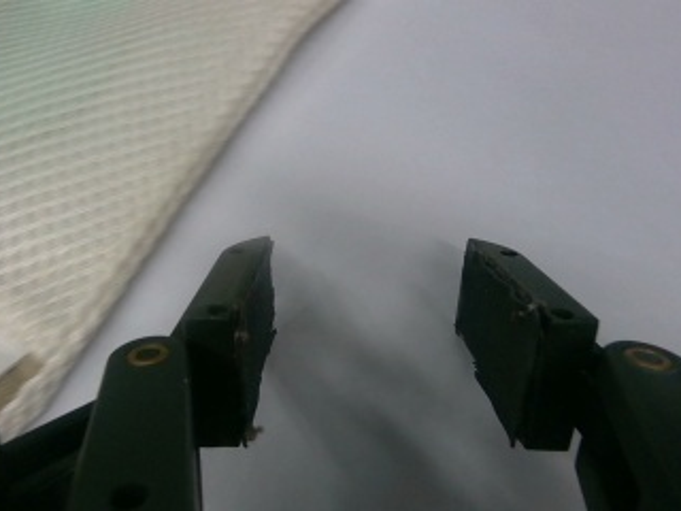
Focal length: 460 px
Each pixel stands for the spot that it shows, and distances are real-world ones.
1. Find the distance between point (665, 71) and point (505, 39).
Approximately 52 mm
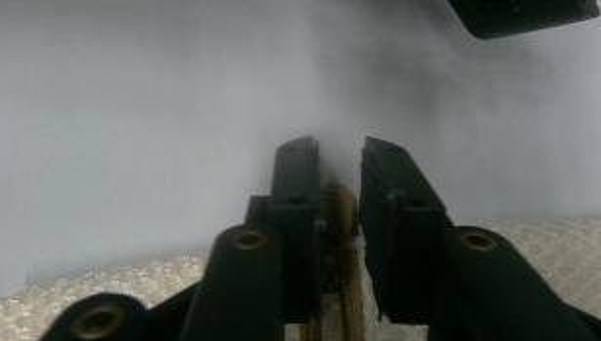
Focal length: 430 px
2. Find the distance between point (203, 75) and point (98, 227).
Approximately 51 mm
